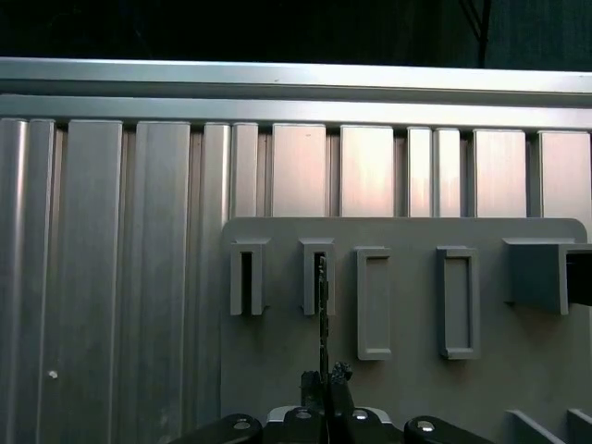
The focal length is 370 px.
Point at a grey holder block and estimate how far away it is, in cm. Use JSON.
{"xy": [459, 324], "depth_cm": 19.6}
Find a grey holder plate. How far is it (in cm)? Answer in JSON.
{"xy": [430, 335], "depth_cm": 20.4}
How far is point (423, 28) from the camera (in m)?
1.067
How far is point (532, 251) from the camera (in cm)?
18.8
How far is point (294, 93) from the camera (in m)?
0.217
